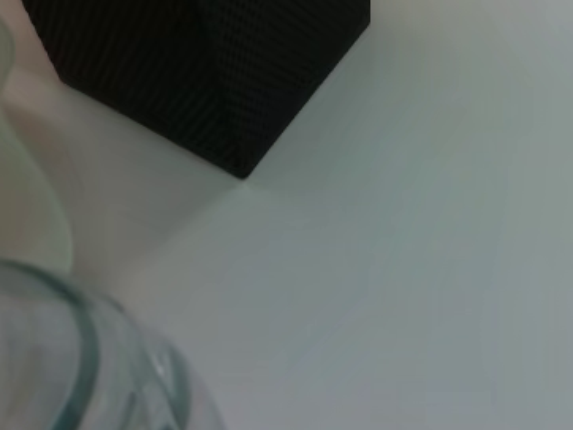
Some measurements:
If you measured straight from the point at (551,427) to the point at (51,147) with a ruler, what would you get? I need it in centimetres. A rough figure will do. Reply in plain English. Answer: Measured point to point, the point at (551,427) and the point at (51,147) are 16 cm apart.
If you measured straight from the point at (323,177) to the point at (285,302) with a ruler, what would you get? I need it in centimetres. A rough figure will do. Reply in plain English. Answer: Measured point to point, the point at (323,177) and the point at (285,302) are 4 cm apart.
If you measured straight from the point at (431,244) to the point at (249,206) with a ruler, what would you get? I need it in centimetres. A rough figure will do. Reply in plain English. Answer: Measured point to point, the point at (431,244) and the point at (249,206) are 5 cm apart.
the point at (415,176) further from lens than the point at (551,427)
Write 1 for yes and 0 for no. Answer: 1
